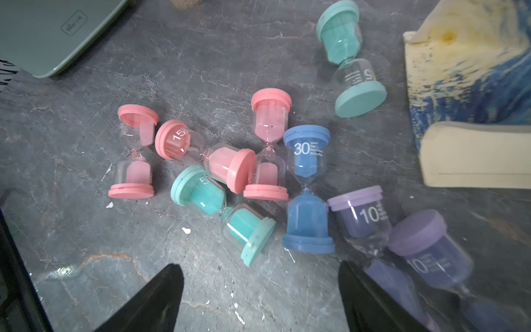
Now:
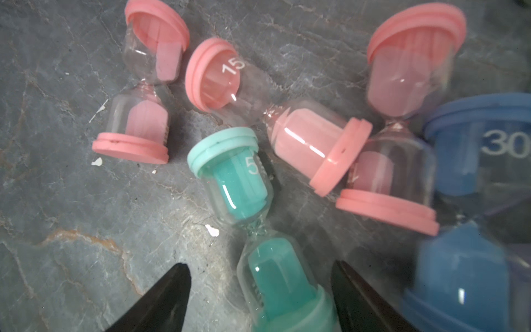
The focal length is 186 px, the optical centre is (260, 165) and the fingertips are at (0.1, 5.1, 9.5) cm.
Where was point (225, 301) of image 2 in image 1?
[198, 271]
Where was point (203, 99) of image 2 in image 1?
[168, 154]
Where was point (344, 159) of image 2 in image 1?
[237, 171]
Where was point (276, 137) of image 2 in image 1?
[208, 166]
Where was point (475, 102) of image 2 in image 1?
[289, 131]
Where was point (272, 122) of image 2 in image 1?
[206, 158]
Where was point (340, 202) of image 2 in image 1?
[244, 193]
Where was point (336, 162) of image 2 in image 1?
[234, 173]
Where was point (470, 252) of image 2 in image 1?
[302, 202]
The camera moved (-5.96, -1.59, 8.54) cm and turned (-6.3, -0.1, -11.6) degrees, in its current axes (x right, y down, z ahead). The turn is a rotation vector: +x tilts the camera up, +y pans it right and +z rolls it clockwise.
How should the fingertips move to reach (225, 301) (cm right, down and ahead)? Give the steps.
Match in image 1: (198, 271)
Lens distortion: small
With the camera's turn undone = (198, 271) rotated by (6.3, 0.1, 11.6) degrees = (184, 232)
Parallax in y = 232 - 301 = -69 px
Pixels from centre = 232 - 165 = 67 px
Depth = (focal length * move down - pixels from centre * move ahead) / parallax = (186 * (-1.59) - 67 * 8.54) / (-69) = (-295.74 - 572.18) / (-69) = -867.92 / (-69) = 12.6 cm
Right of the camera ~ -2.4 cm
Down from the camera ~ 8.6 cm
From the fingertips = (right, down, depth) - fingertips = (-2.4, 8.6, 12.6) - (0.1, 5.1, 9.5) = (-2.5, 3.5, 3.1) cm
Would the fingertips close on that exact spot? no
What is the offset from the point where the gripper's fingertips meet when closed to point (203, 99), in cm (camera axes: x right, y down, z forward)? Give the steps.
Match in image 1: (168, 154)
Lens distortion: small
With the camera's turn undone = (168, 154) rotated by (6.3, 0.1, 11.6) degrees = (173, 115)
Parallax in x = 173 - 203 = -30 px
Pixels from centre = 173 - 260 = -87 px
Depth = (focal length * move right - pixels from centre * move ahead) / parallax = (186 * (-5.96) - (-87) * 8.54) / (-30) = (-1108.56 - (-742.98)) / (-30) = -365.58 / (-30) = 12.2 cm
Right of the camera ~ -3.7 cm
Down from the camera ~ -4.0 cm
From the fingertips = (right, down, depth) - fingertips = (-3.7, -4.0, 12.2) - (0.1, 5.1, 9.5) = (-3.8, -9.1, 2.7) cm
Would the fingertips close on that exact spot? no
